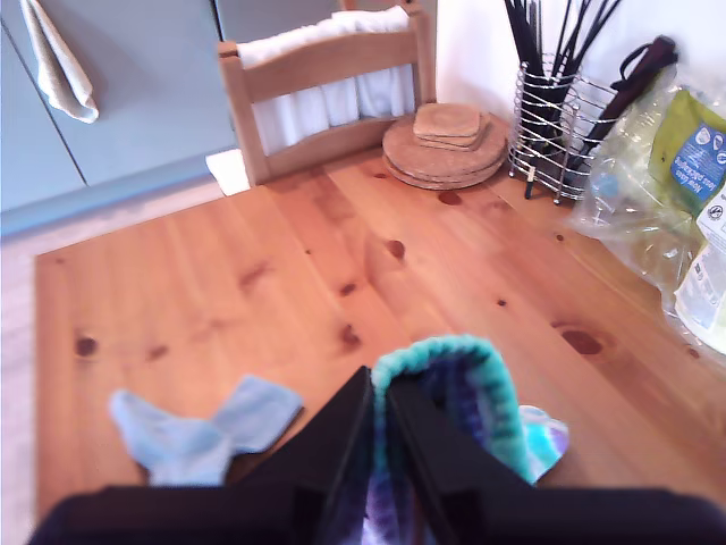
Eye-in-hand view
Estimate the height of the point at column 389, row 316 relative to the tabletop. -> 0 mm.
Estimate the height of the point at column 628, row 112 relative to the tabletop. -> 134 mm.
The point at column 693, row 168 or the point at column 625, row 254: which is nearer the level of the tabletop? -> The point at column 625, row 254.
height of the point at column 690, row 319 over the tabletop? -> 22 mm.
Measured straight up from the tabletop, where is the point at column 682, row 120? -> 180 mm.
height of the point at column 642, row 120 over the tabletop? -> 138 mm.
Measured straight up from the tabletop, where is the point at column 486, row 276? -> 0 mm.
